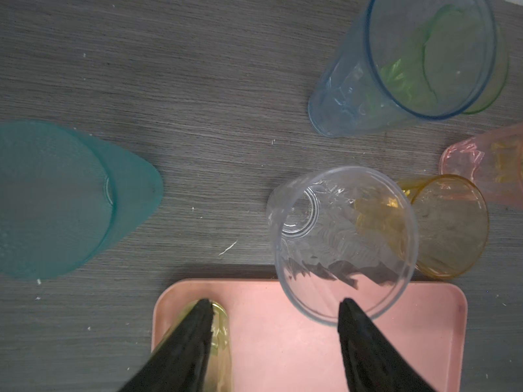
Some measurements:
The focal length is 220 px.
**Would the tall frosted teal tumbler near column 51, row 192 need a longer hook than the short pink tumbler near column 519, row 161 to pull it in to the camera?**
no

**Of the short pink tumbler near column 519, row 161 and the tall frosted teal tumbler near column 51, row 192, is the short pink tumbler near column 519, row 161 the one that isn't nearer the camera?**
yes

**If I put my fingers on the left side of the tall frosted teal tumbler near column 51, row 192, from the camera's view, are they between the tall frosted teal tumbler near column 51, row 192 and the short pink tumbler near column 519, row 161?**
no

**After a vertical flip (top swapped with bottom), which half of the image would the tall frosted teal tumbler near column 51, row 192 be in, left or right?**
left

